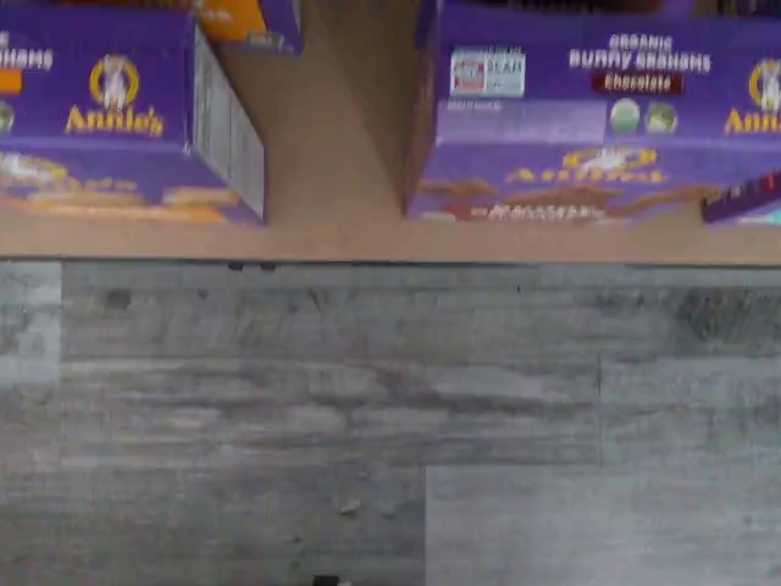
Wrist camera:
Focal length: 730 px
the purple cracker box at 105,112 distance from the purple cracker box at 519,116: 13.6 cm
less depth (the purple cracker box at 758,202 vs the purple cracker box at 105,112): the purple cracker box at 105,112
